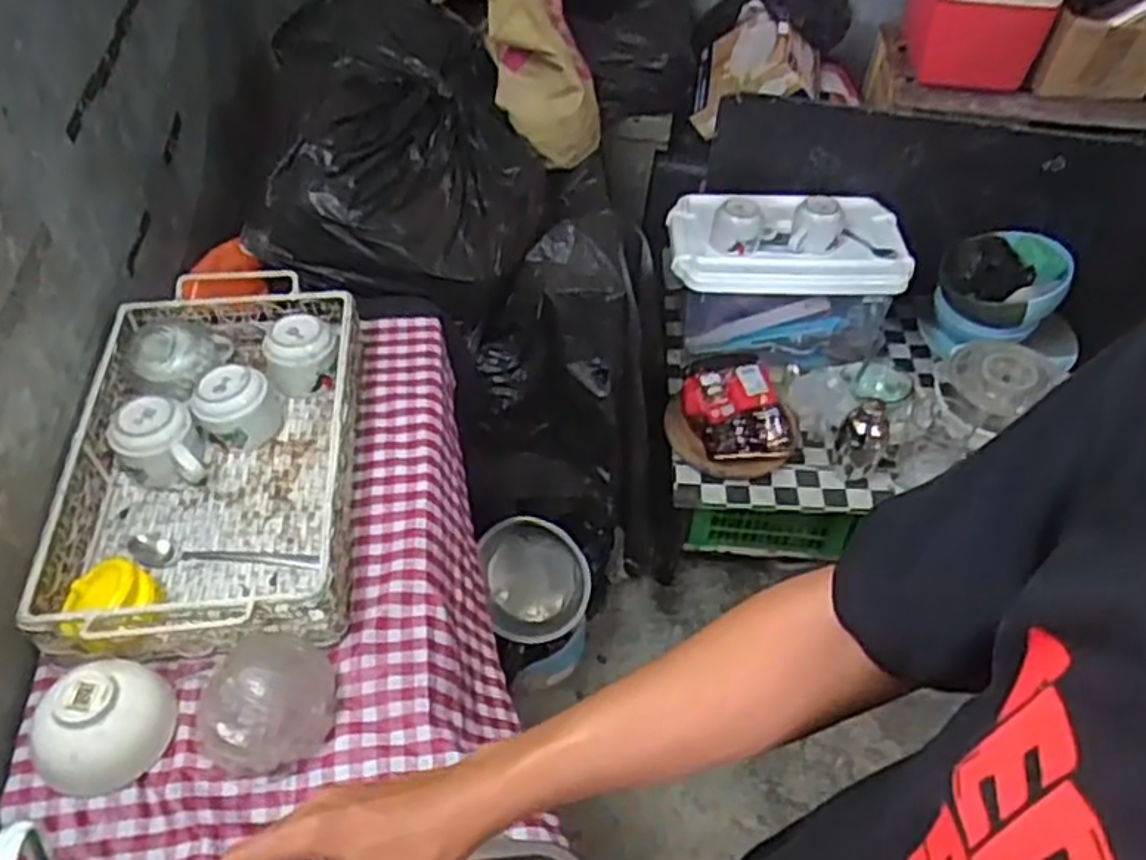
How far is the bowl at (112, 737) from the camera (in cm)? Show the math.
Opposite edges: (30, 727), (176, 727)
True size: about 11.9 cm
Apparent size = 176 - 30 = 146 px
Focal length: about 890 px
Distance = focal length * true size / apparent size = 890 * 11.9 / 146 = 72.5 cm
